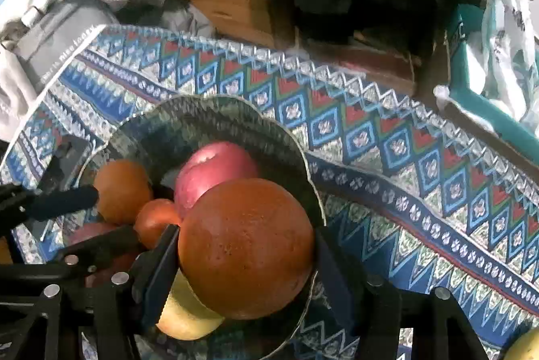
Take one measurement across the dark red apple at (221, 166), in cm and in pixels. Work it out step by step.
True span: about 5.7 cm
Edge pixels: (174, 192), (247, 152)
Span in the image = sqrt((247 - 174)^2 + (192 - 152)^2) = 83 px
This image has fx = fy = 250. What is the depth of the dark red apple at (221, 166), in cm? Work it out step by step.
Depth = focal length * true span / span in the image = 250 * 5.7 / 83 = 17.2 cm
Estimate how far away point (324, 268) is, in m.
0.09
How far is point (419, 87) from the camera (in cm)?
41.7
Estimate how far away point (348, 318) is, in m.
0.06
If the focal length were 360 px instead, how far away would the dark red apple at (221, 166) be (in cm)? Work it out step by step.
Depth = focal length * true span / span in the image = 360 * 5.7 / 83 = 24.7 cm
